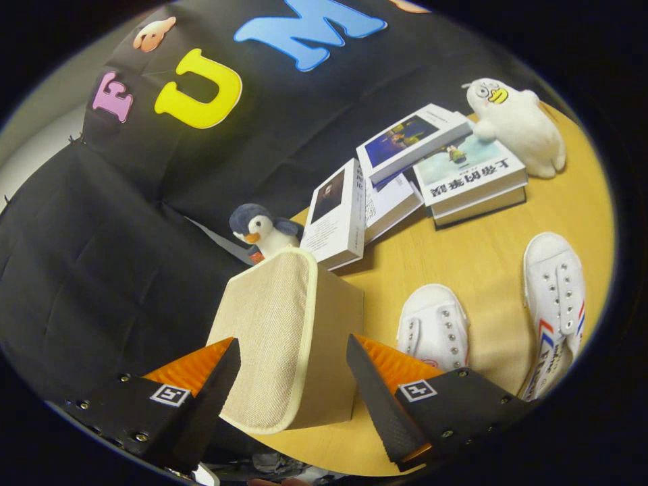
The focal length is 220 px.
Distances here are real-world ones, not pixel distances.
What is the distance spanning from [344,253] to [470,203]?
21.4 cm

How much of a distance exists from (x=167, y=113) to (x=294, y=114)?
49.6 cm

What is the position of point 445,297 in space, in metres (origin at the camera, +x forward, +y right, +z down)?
(0.243, 0.156, 0.075)

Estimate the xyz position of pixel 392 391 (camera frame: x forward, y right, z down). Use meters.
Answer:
(0.073, 0.034, 0.074)

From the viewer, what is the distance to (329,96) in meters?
0.49

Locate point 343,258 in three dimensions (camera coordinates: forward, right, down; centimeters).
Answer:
(36.2, 3.3, 2.8)

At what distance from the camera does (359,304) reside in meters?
0.34

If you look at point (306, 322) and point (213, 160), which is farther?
point (213, 160)

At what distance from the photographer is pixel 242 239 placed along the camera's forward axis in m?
0.49

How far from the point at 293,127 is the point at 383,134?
11.94 inches

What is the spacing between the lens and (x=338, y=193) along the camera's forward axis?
0.46m

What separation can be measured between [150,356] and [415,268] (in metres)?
1.02

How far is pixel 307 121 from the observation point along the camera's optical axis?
0.57 meters

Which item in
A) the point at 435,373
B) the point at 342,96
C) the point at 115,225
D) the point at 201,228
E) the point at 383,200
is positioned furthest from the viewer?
the point at 201,228

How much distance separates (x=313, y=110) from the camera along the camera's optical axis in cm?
54.1

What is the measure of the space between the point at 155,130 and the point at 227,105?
0.36 metres

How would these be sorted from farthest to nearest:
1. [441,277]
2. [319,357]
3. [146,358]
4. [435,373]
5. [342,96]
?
[146,358]
[342,96]
[441,277]
[319,357]
[435,373]

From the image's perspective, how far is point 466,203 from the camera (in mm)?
263

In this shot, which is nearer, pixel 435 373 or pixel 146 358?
pixel 435 373

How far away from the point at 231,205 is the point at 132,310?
0.70 metres

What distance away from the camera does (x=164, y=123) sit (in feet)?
1.84

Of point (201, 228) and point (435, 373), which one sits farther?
point (201, 228)

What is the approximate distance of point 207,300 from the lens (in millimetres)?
894
